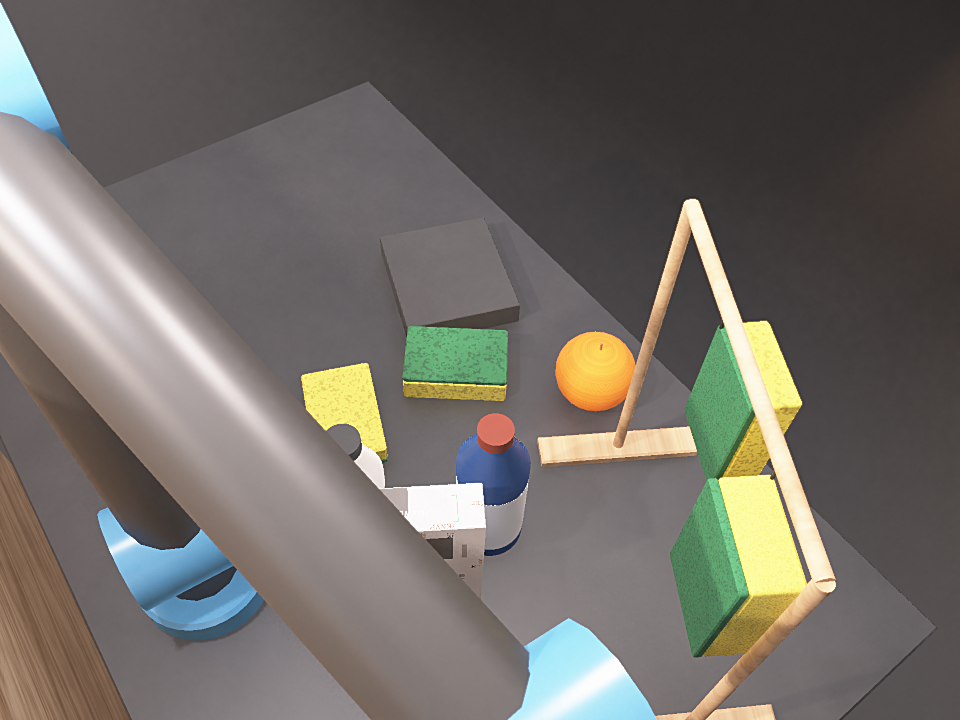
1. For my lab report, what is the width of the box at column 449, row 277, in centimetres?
13.1
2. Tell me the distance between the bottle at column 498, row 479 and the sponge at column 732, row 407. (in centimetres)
21.9
